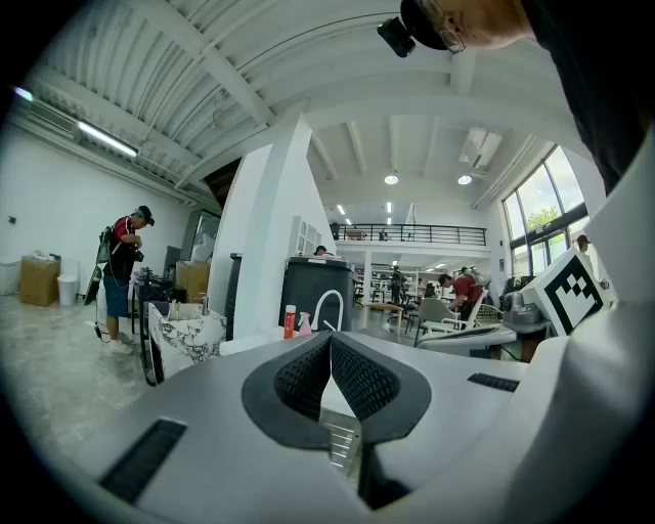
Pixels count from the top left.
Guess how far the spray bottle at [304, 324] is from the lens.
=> Approximately 0.86 meters
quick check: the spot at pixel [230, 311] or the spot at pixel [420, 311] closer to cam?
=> The spot at pixel [230, 311]
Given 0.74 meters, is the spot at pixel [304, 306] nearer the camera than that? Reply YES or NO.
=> NO
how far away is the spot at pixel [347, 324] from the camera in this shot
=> Approximately 1.12 meters
